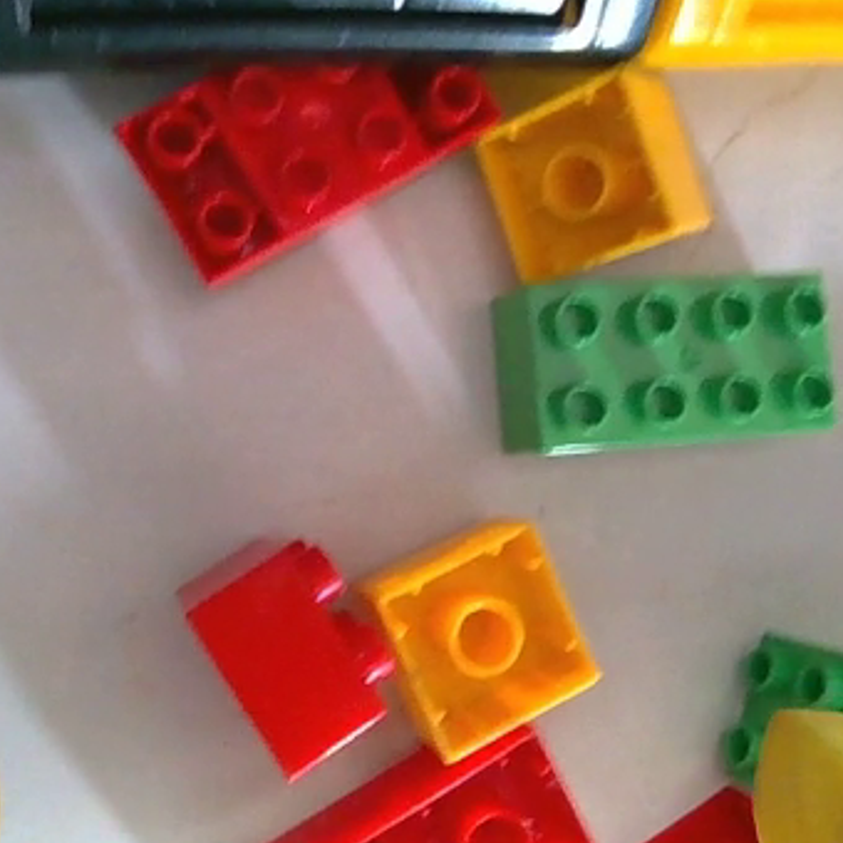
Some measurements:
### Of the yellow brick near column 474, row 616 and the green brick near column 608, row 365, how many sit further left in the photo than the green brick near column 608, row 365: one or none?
one

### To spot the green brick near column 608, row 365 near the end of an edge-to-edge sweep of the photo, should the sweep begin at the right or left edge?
left

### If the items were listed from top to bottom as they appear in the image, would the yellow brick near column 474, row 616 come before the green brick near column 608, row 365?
no

